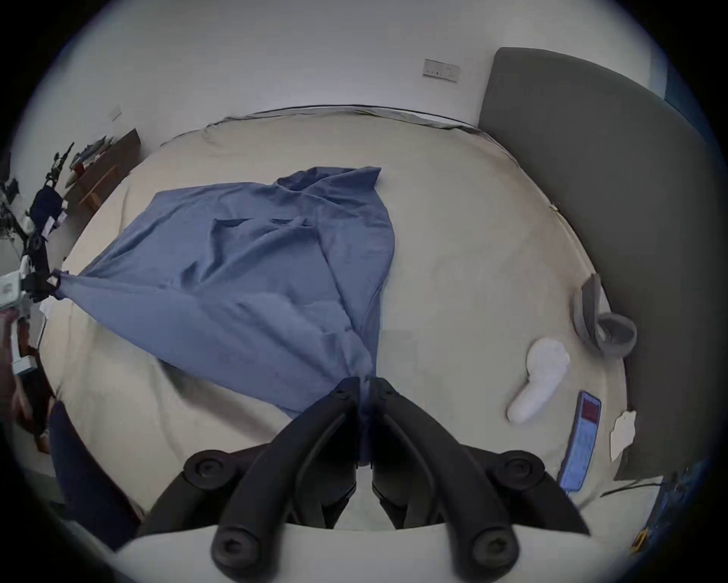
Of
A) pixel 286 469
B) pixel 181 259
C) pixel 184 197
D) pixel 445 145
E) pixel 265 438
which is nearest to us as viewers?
pixel 286 469

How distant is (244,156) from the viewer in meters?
0.489

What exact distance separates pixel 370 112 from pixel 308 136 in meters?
0.369

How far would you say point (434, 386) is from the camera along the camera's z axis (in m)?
0.219

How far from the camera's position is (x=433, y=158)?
497 mm

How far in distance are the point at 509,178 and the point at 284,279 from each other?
0.668 meters

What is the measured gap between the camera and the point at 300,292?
0.241 meters

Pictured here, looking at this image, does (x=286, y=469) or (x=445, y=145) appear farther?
(x=445, y=145)

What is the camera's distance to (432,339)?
0.247m

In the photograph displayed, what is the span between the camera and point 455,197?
1.303 ft

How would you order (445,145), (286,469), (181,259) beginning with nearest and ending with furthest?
1. (286,469)
2. (181,259)
3. (445,145)

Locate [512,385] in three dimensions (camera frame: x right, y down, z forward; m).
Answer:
(0.188, 0.119, 0.215)

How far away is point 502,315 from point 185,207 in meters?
0.621

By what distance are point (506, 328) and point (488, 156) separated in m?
0.655

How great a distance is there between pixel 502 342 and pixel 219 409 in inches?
14.21

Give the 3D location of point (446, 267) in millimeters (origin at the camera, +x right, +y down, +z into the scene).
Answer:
(121, -36, 300)

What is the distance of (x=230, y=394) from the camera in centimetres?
19.6

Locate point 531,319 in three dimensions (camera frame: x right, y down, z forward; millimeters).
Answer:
(252, 42, 261)

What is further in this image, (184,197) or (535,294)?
(184,197)

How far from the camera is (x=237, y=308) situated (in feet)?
0.698

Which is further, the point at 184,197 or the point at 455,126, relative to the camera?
the point at 455,126

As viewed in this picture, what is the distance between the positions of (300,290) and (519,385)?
0.300 metres

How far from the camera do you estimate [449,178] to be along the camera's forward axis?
0.440 meters
